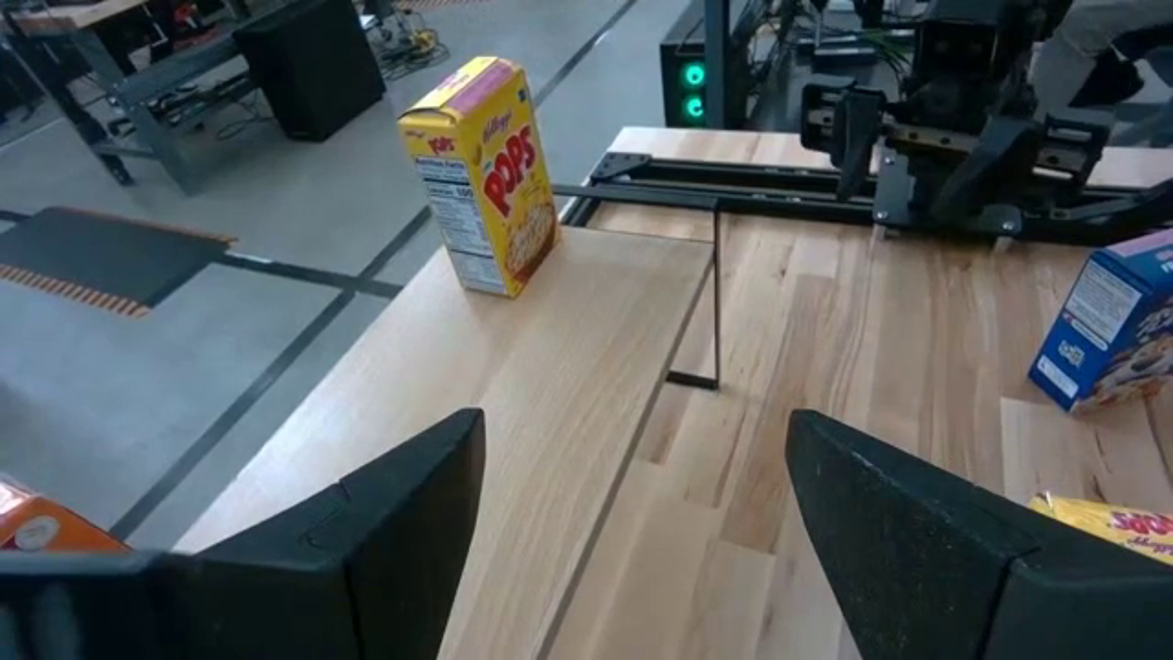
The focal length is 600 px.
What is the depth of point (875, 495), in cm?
7.9
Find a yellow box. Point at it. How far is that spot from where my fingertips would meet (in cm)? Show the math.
Where the fingertips would meet: pixel (645, 438), depth ≈ 11.0 cm
Yellow box: pixel (470, 125), depth ≈ 31.3 cm
Ahead = object depth − fingertip depth = 31.3 − 11.0 = 20.3 cm
Right of the fingertips ≈ -7.4 cm
Down from the fingertips ≈ -13.0 cm
Total distance = √(ahead² + right² + down²) = √(20.3² + (-7.4)² + (-13.0)²) = 25.2 cm
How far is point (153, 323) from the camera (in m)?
2.190
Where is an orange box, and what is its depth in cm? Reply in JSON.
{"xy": [43, 525], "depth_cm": 17.1}
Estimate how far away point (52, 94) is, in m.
2.841
